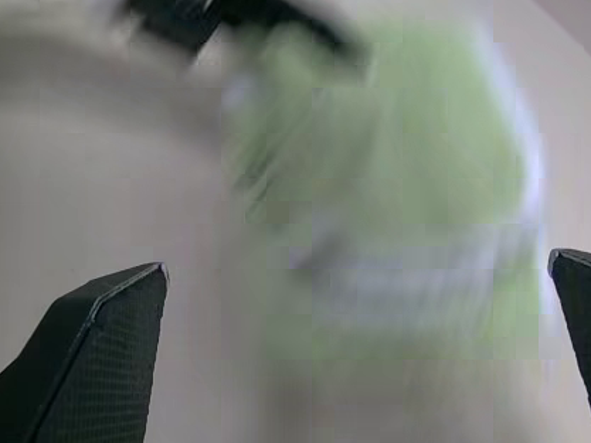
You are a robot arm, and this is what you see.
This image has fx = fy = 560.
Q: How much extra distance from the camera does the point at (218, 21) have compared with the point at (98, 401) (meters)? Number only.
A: 0.162
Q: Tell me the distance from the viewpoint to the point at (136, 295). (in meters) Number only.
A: 0.086
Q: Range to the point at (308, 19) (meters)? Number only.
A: 0.237
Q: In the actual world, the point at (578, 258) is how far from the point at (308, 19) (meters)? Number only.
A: 0.175
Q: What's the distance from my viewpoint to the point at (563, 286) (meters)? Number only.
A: 0.099
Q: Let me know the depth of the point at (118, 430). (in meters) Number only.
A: 0.076
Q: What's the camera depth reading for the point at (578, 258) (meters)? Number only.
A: 0.094
